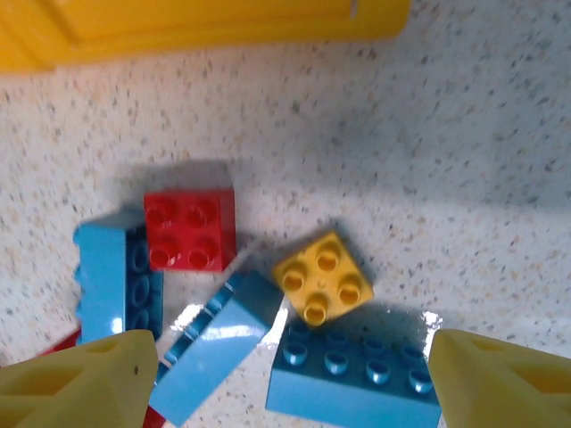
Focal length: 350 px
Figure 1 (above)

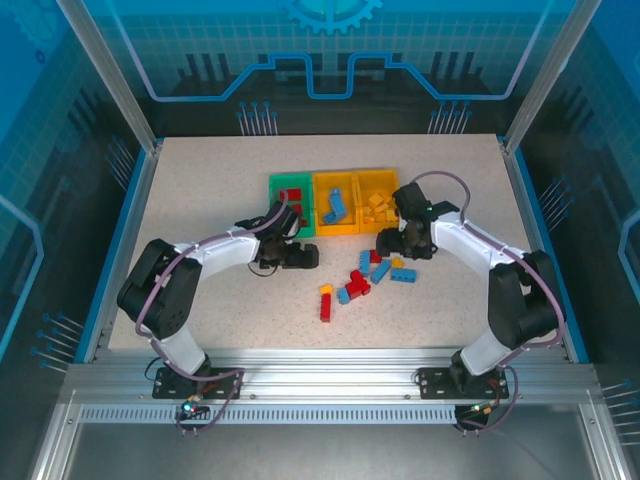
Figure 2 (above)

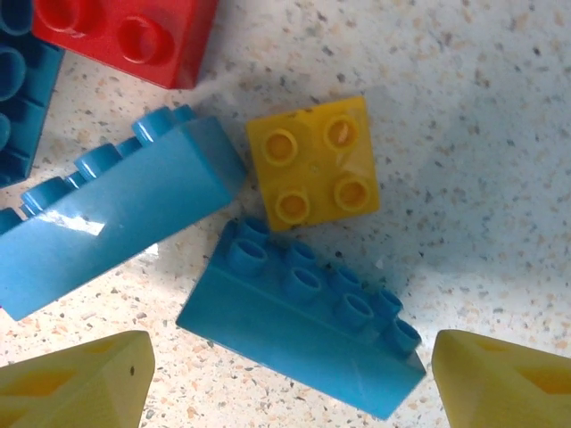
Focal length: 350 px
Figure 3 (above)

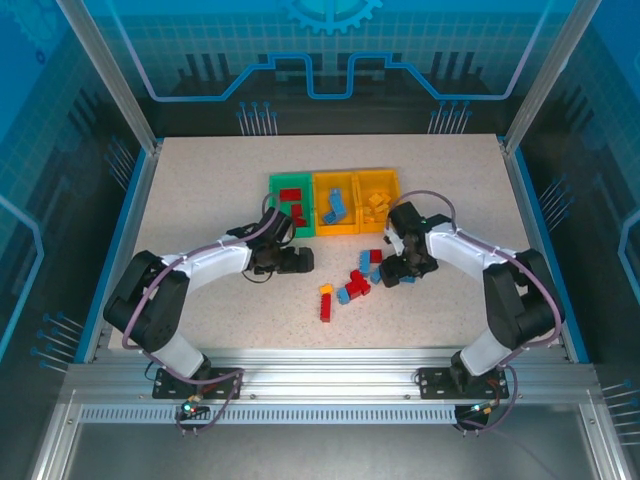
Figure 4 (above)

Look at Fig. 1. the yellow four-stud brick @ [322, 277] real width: 0.032m
